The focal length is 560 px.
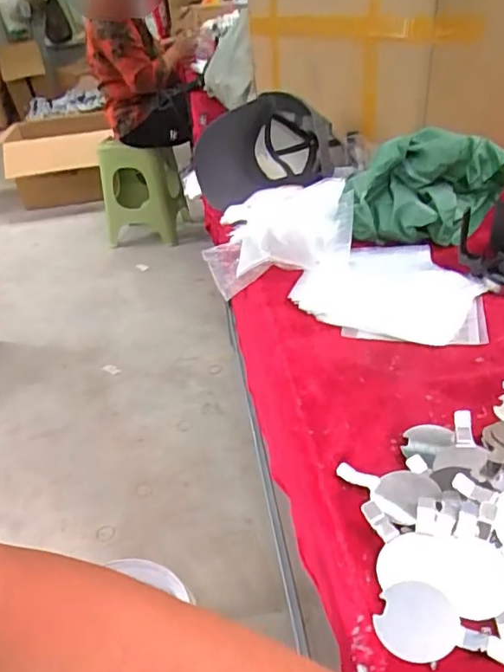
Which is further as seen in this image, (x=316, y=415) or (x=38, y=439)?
(x=38, y=439)

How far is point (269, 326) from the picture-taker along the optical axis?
70.1cm

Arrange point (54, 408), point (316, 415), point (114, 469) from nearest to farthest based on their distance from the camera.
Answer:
1. point (316, 415)
2. point (114, 469)
3. point (54, 408)

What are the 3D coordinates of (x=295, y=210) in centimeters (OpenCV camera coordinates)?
(7.1, -20.1, 93.7)

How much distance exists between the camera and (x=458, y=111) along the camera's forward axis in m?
1.054

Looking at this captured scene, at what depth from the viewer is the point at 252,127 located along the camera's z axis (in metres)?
1.134

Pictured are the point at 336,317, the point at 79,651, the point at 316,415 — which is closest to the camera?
the point at 79,651

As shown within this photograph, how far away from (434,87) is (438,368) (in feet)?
2.015

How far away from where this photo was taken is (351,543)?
1.348 feet

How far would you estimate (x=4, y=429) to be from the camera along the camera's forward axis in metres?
1.667

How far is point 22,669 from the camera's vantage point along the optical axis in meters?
0.233

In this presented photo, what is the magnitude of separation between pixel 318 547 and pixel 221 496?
97.2cm

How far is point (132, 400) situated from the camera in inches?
68.29

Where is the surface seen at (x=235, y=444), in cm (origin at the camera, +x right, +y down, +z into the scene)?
(-4.3, 29.9, 150.8)

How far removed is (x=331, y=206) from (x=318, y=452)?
49.9cm

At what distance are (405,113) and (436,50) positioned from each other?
129mm

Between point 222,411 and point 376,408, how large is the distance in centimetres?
111.8

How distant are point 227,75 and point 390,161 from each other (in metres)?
1.133

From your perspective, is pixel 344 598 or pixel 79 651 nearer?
pixel 79 651

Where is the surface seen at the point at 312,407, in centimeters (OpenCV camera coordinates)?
(6.0, 7.2, 55.6)

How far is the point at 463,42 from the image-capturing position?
0.952 m

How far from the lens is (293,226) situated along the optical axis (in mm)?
887
